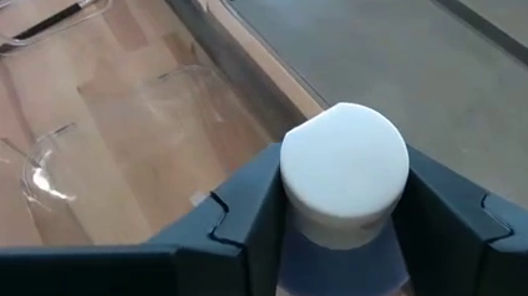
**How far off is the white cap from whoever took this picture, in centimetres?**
Estimated at 8.9 cm.

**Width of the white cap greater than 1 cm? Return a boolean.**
True

